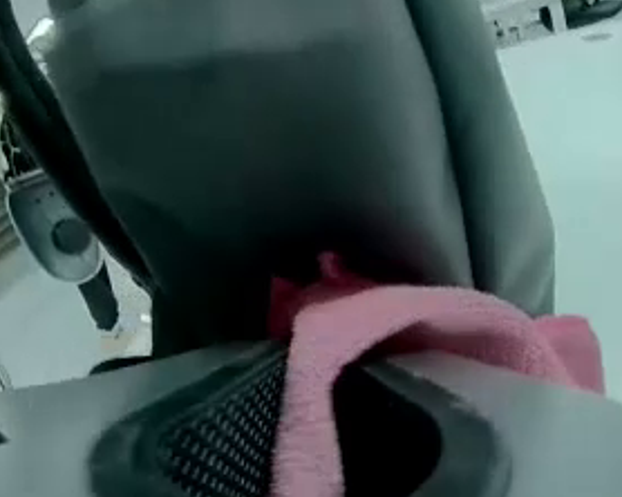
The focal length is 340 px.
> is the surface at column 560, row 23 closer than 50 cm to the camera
No
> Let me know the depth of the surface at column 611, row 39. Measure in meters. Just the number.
0.381
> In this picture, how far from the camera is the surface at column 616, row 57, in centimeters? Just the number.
33.8
